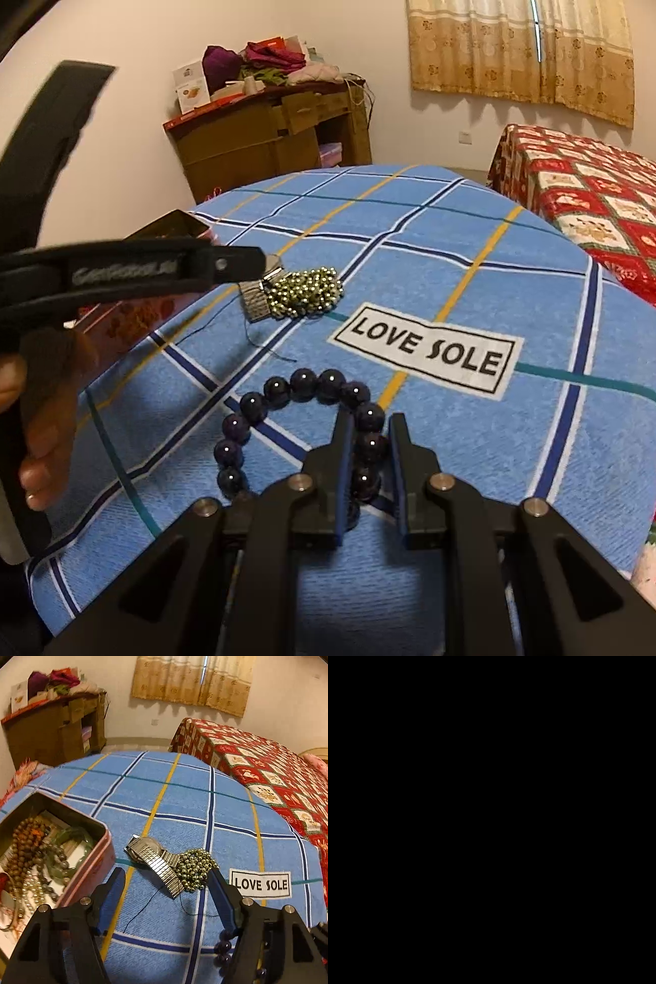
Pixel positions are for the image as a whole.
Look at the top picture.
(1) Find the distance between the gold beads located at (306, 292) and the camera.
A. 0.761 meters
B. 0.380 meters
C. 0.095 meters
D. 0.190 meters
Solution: D
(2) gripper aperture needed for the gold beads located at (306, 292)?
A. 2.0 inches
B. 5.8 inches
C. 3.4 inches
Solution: A
